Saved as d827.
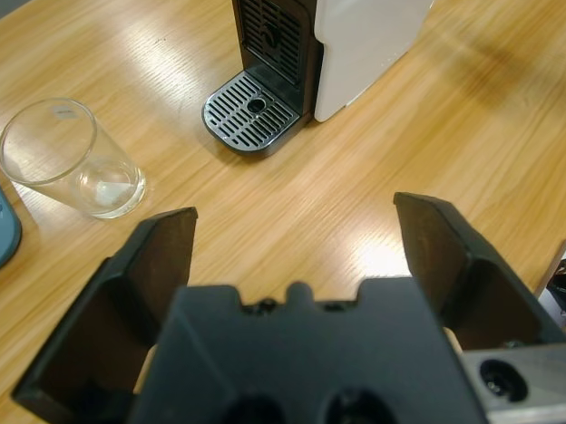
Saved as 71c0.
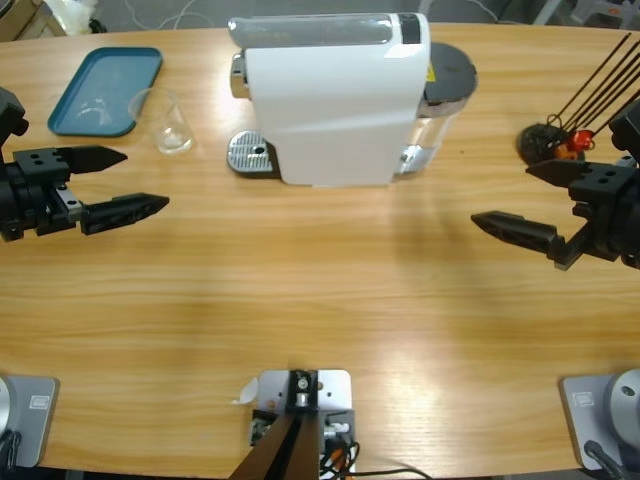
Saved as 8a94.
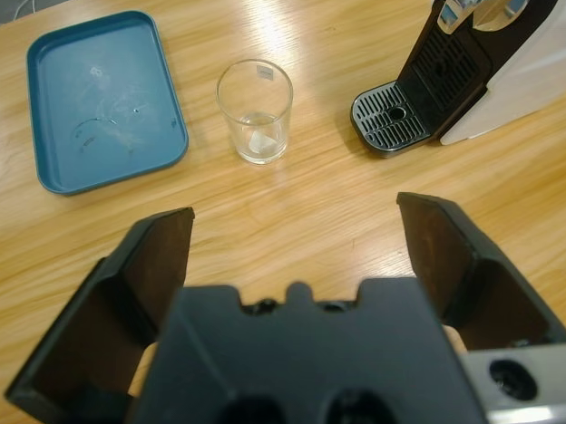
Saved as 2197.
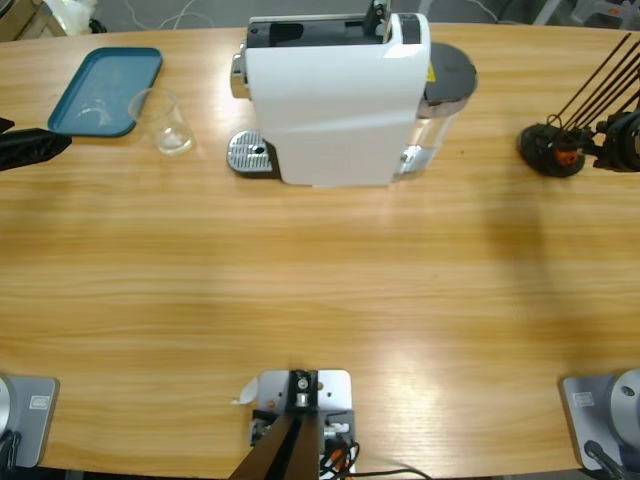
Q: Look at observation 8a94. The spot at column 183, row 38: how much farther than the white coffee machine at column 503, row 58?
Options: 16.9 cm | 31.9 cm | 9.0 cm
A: 16.9 cm
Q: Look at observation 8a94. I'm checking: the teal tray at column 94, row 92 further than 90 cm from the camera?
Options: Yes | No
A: No
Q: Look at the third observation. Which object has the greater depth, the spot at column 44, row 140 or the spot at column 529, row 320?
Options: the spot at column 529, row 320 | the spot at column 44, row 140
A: the spot at column 44, row 140
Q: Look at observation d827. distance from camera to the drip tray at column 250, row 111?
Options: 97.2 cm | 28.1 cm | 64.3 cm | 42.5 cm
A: 28.1 cm
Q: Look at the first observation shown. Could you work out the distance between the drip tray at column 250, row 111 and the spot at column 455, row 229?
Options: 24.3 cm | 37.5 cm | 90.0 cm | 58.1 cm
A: 24.3 cm
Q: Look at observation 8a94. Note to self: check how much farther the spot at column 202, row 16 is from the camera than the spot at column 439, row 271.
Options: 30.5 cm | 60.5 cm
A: 30.5 cm
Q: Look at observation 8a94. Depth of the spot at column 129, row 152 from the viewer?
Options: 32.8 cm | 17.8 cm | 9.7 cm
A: 32.8 cm
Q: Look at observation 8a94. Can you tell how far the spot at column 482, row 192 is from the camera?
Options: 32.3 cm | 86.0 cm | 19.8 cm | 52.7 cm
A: 32.3 cm
